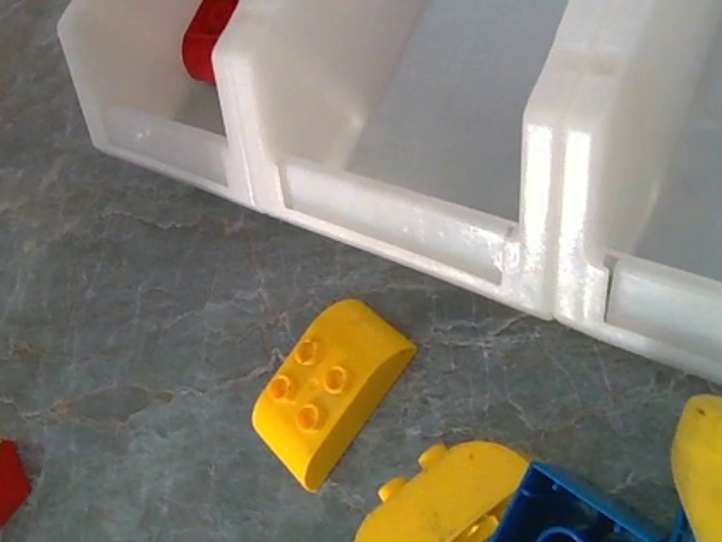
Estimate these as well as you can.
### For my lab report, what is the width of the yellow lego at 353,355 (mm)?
36 millimetres

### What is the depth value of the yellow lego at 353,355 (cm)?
23.5 centimetres

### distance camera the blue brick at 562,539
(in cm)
16.5 centimetres

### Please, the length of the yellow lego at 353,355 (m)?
0.060 metres

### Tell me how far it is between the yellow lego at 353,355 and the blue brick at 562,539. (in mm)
90 millimetres

